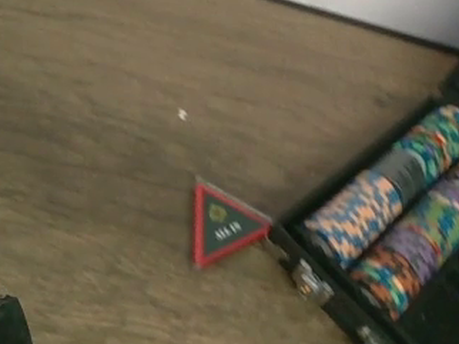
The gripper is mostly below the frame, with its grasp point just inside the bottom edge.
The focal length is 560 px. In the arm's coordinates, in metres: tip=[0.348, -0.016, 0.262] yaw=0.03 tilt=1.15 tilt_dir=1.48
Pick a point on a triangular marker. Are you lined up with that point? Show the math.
Triangular marker: at (228, 226)
Spot straight below the gripper: below the picture
Error right in the picture: about 0.027 m
Error up in the picture: about 0.159 m
Picture right, in the arm's axes = (cos(yaw), sin(yaw)) = (cos(0.03), sin(0.03)) = (1.000, 0.030)
Picture up, in the arm's axes = (-sin(yaw), cos(yaw)) = (-0.030, 1.000)
Move = error right * picture right + error up * picture up = 0.027 * (1.000, 0.030) + 0.159 * (-0.030, 1.000) = (0.022, 0.160) m
Goal = tip + move = (0.348, -0.016) + (0.022, 0.160) = (0.370, 0.144) m
Length of the move = sqrt(0.022^2 + 0.160^2) = 0.162 m
Lined up (within 0.02 m)? 0.162 >= 0.02, so no
